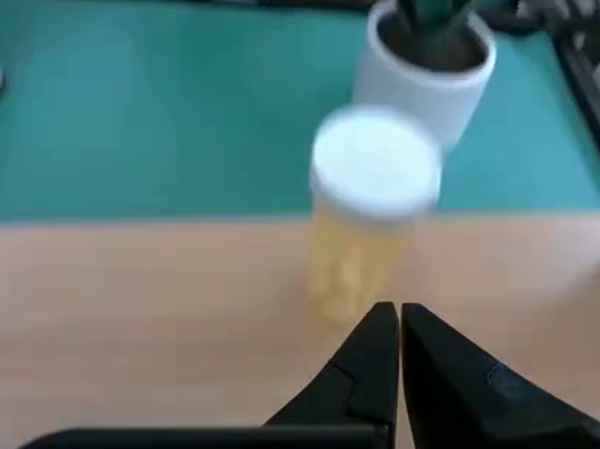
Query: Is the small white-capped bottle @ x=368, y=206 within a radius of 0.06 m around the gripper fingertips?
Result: yep
